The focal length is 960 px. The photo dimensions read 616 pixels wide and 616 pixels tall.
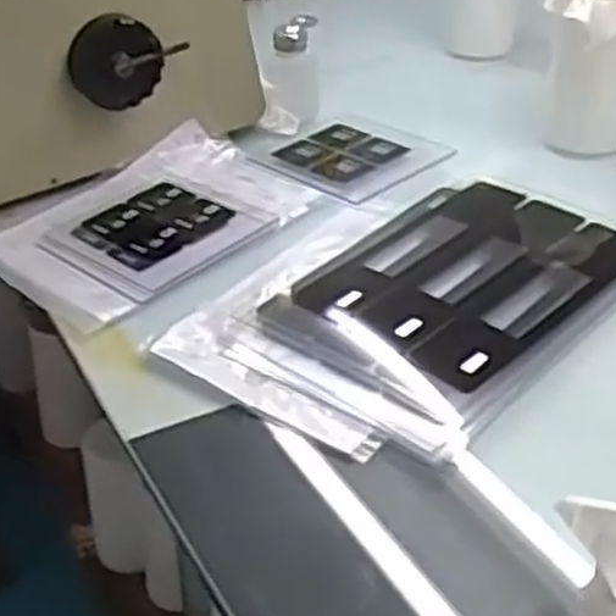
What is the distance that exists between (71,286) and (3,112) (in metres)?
0.22

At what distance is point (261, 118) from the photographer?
117.9 centimetres

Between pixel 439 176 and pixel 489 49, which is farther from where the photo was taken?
pixel 489 49

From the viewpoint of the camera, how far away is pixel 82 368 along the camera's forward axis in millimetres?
801

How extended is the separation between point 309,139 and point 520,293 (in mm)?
413

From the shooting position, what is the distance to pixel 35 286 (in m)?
0.92

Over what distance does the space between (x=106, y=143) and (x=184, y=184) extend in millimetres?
100

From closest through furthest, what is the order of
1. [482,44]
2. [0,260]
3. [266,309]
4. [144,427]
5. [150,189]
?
[144,427] → [266,309] → [0,260] → [150,189] → [482,44]

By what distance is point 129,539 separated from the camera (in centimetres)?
145.6

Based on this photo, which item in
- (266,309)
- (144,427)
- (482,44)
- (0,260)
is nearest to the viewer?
(144,427)

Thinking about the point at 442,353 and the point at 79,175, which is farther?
the point at 79,175

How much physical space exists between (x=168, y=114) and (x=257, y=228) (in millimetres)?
215

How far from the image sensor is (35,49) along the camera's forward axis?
978 millimetres

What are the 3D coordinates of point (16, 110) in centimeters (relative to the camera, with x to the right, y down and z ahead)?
(-30.8, -20.9, 99.8)

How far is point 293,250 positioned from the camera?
948mm

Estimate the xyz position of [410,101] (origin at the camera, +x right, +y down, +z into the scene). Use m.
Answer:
(0.142, -0.285, 1.327)

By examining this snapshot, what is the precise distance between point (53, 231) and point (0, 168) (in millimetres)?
97

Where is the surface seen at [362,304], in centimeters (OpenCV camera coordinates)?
(4.7, -0.4, 83.6)

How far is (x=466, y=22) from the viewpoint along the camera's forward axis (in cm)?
140.1

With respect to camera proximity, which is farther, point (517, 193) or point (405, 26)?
point (405, 26)

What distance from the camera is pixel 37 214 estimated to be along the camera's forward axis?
3.397ft

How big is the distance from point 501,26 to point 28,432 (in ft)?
3.92

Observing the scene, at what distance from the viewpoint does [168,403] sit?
0.77 metres
